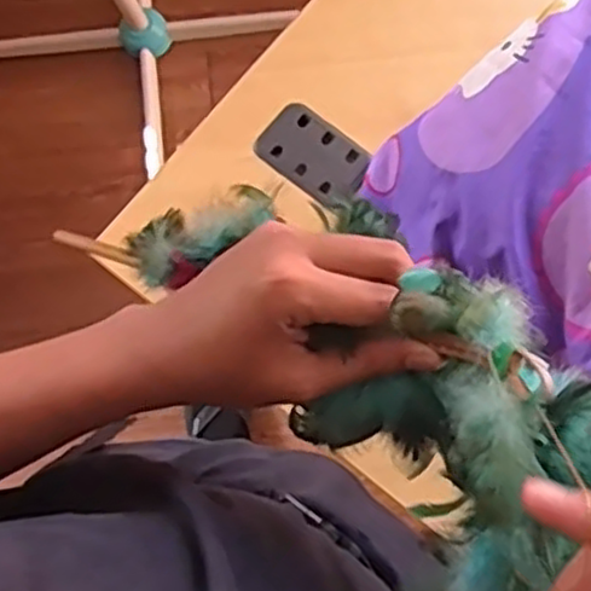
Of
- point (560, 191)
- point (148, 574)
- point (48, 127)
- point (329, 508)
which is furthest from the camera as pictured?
point (48, 127)

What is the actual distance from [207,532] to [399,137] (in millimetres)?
486

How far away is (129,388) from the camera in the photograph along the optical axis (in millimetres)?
399

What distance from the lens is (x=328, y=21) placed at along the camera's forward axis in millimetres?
835

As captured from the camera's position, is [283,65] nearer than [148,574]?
No

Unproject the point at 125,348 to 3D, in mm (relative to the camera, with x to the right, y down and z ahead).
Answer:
(-78, 24, 404)

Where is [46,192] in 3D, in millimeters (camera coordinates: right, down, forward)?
(-469, -199, 1647)

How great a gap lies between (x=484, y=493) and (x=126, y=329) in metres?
0.19

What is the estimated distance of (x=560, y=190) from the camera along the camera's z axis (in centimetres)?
65.8

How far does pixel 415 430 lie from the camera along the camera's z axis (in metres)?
0.39

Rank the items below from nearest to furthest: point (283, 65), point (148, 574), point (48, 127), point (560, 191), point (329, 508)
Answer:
point (148, 574) < point (329, 508) < point (560, 191) < point (283, 65) < point (48, 127)

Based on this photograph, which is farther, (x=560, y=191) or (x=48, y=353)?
(x=560, y=191)

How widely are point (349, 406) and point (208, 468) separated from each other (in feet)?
0.58

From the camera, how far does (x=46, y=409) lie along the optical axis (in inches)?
16.20

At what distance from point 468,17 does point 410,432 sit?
1.996 feet

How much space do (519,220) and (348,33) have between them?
299mm

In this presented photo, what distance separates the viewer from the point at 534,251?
67.4cm

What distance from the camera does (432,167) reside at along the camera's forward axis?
721 mm

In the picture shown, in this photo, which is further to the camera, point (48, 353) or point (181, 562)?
point (48, 353)

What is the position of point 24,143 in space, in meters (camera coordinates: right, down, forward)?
(-0.516, -0.296, 1.663)

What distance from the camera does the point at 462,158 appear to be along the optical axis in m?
0.70

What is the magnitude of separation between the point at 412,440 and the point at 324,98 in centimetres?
50.1

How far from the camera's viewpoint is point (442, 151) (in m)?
0.72
